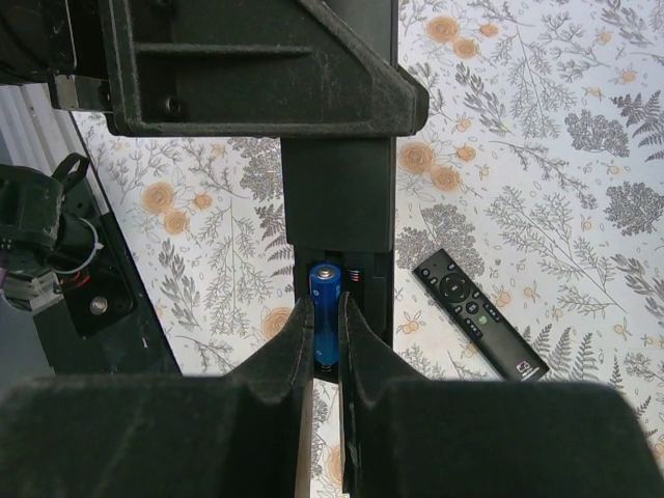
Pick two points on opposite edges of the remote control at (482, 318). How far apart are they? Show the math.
Actual size ≈ 3.8 cm
Opposite edges: (466, 333), (495, 307)
Apparent size = sqrt((495 - 466)^2 + (333 - 307)^2) = 39 px
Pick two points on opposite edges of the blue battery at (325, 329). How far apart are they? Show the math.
Actual size ≈ 3.5 cm
Opposite edges: (325, 264), (325, 365)
Apparent size = 365 - 264 = 101 px
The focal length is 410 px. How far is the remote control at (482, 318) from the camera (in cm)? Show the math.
Distance from the camera = focal length * actual size / apparent size = 410 * 3.8 / 39 = 39.9 cm
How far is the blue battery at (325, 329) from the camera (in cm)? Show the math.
Distance from the camera = focal length * actual size / apparent size = 410 * 3.5 / 101 = 14.2 cm
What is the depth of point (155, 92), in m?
0.118
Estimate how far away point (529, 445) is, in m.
0.031
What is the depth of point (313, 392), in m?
0.402
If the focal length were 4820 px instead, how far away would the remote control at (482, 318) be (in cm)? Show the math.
Distance from the camera = focal length * actual size / apparent size = 4820 * 3.8 / 39 = 469.6 cm
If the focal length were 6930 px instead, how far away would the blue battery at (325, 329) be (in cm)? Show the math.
Distance from the camera = focal length * actual size / apparent size = 6930 * 3.5 / 101 = 240.1 cm
